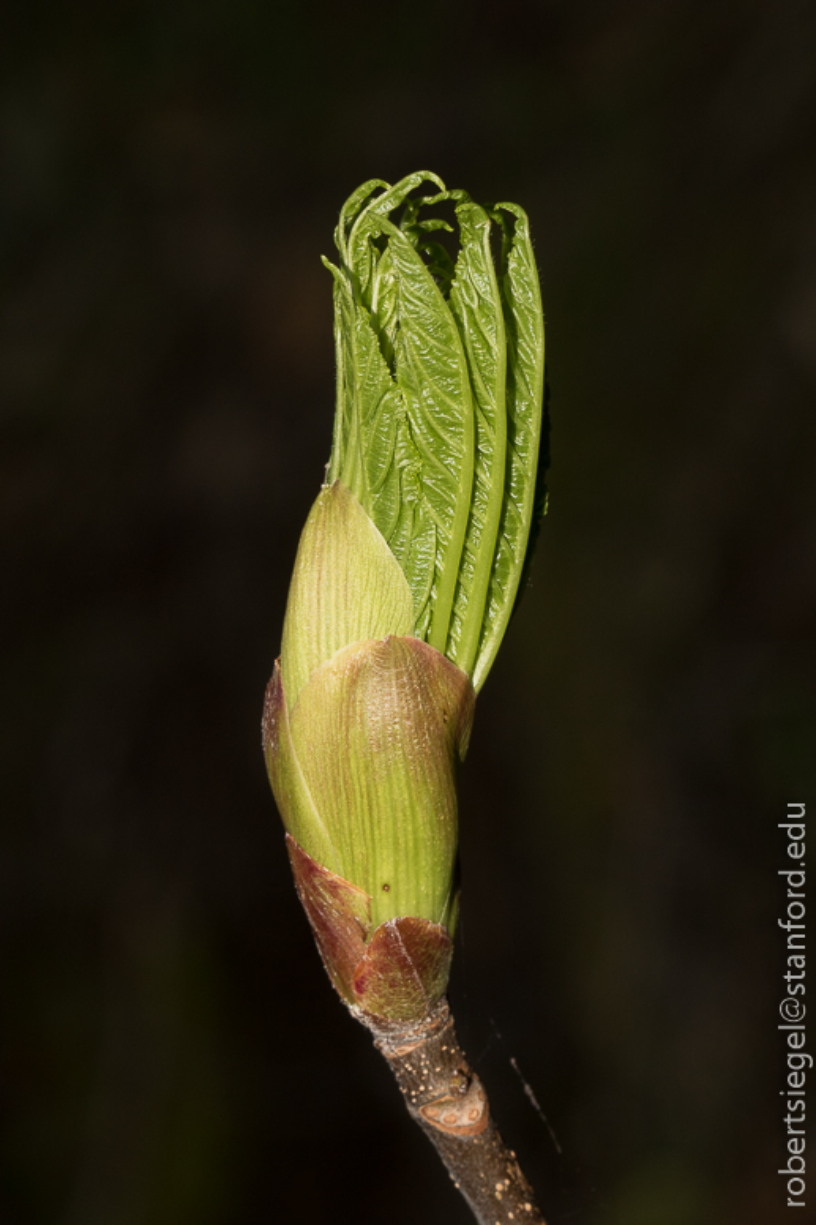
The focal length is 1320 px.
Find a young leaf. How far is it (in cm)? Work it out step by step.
Position in the image: (520, 427)
Edge pixels: (477, 687), (524, 213)
Span in the image = √((524 - 477)² + (687 - 213)²) = 476 px
Physical span ≈ 3.0 cm
Depth = focal length × physical span / span in the image = 1320 × 3.0 / 476 = 8.3 cm
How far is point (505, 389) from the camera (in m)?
0.082
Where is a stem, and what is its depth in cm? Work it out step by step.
Position in the image: (456, 1116)
Edge pixels: (403, 1025), (516, 1224)
Span in the image = √((516 - 403)² + (1224 - 1025)²) = 229 px
Physical span ≈ 1.4 cm
Depth = focal length × physical span / span in the image = 1320 × 1.4 / 229 = 8.1 cm
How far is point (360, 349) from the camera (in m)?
0.080
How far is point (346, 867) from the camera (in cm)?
8.1
